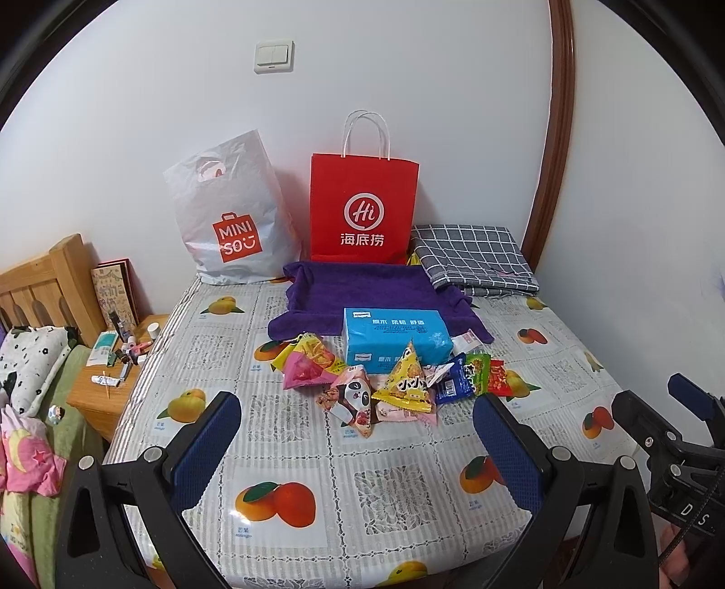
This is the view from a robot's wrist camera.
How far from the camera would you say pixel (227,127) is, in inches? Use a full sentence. Pixel (227,127) appears at a camera distance of 19.1 in.
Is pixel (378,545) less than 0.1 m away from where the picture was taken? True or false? False.
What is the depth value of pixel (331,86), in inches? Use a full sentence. Pixel (331,86) is at a depth of 18.5 in.
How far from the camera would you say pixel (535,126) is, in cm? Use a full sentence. Measured from the camera, pixel (535,126) is 55.4 cm away.
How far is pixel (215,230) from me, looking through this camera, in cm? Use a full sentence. From where the picture was taken, pixel (215,230) is about 50.1 cm away.
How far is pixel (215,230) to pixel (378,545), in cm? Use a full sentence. distance from pixel (215,230) to pixel (378,545) is roughly 58.7 cm
